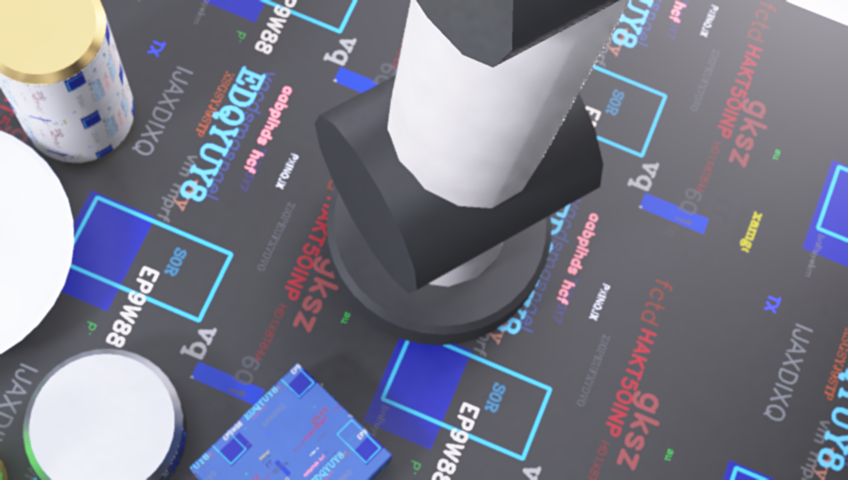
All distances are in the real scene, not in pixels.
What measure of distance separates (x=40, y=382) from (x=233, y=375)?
10.7 centimetres

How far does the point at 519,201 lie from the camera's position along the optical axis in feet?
2.152

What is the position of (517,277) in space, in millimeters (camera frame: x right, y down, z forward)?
(53, 21, 783)

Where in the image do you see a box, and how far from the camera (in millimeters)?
[295,439], 753 millimeters

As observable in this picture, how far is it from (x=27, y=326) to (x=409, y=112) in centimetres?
29.7

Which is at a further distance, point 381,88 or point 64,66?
point 64,66

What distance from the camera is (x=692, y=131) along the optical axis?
85.6 centimetres

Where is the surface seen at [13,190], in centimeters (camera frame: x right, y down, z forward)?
(-24.0, -2.9, 80.3)

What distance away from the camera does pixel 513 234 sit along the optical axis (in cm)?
67.6

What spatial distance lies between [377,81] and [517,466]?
251mm

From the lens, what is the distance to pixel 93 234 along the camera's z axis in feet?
2.655

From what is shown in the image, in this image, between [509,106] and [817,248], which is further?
[817,248]

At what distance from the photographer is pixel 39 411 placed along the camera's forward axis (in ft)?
2.431

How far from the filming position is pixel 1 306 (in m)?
0.787

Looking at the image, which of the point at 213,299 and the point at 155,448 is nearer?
the point at 155,448

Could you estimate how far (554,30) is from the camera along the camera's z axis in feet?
1.290

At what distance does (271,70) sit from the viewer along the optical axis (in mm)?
849

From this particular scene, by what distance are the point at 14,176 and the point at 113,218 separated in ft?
0.201
